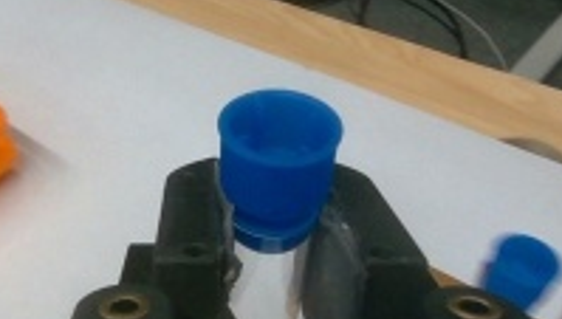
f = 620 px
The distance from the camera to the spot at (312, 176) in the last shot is 8.0 cm.
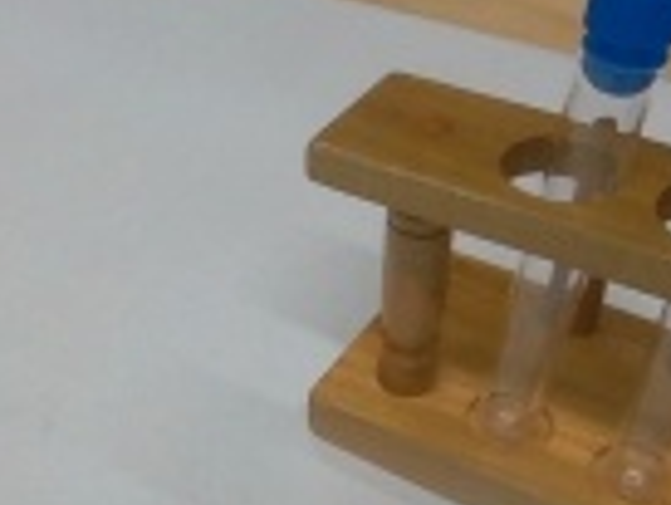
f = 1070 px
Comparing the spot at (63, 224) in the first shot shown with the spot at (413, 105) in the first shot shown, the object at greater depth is the spot at (413, 105) in the first shot shown.
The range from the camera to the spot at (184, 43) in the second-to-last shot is 46.4 cm.
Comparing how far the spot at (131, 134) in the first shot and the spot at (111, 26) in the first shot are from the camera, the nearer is the spot at (131, 134) in the first shot.
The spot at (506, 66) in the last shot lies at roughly 40.6 cm from the camera.
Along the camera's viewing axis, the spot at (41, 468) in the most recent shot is 25.4 cm out.
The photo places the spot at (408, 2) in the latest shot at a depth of 49.5 cm.
